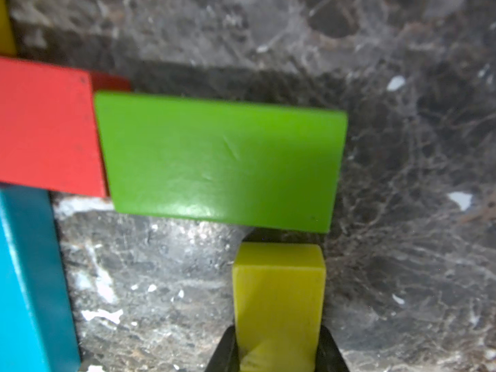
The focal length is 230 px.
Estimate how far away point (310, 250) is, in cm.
7.6
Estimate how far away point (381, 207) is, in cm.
7.6
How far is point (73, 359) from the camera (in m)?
0.103
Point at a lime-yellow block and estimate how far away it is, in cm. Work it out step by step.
Pixel: (277, 288)
Edge pixels: (235, 321), (320, 326)
Span in pixels = sqrt((320 - 235)^2 + (326 - 321)^2) = 85 px
True span ≈ 2.8 cm
Depth = focal length * true span / span in pixels = 230 * 2.8 / 85 = 7.6 cm
